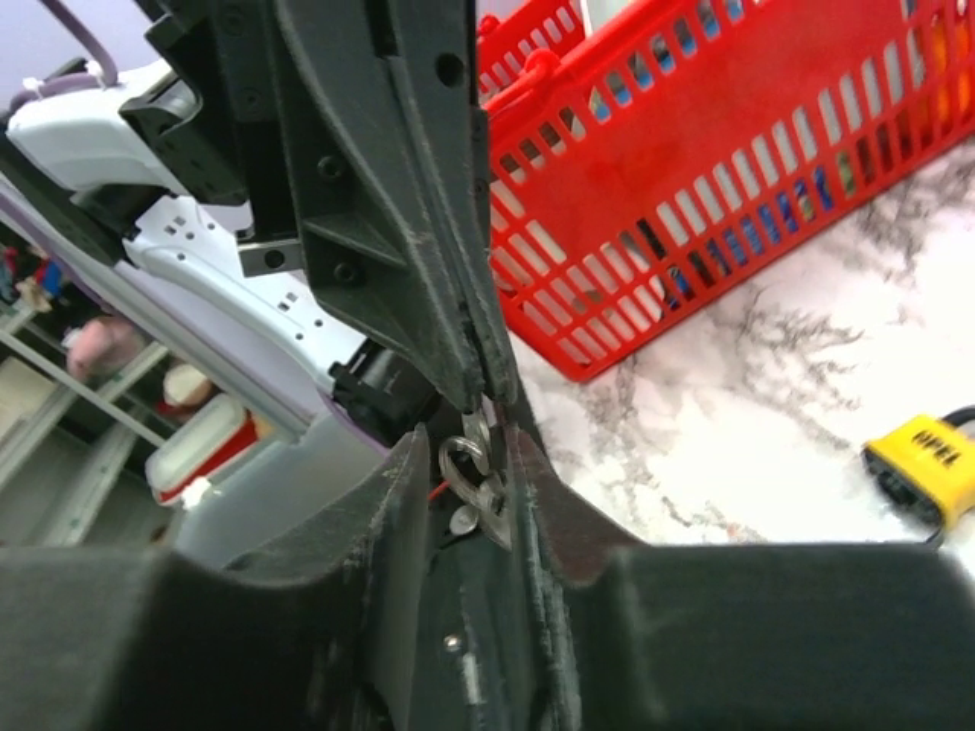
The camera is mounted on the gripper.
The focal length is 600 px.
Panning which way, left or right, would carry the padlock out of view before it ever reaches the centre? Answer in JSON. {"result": "left"}
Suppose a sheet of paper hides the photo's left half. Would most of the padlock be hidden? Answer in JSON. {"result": "no"}
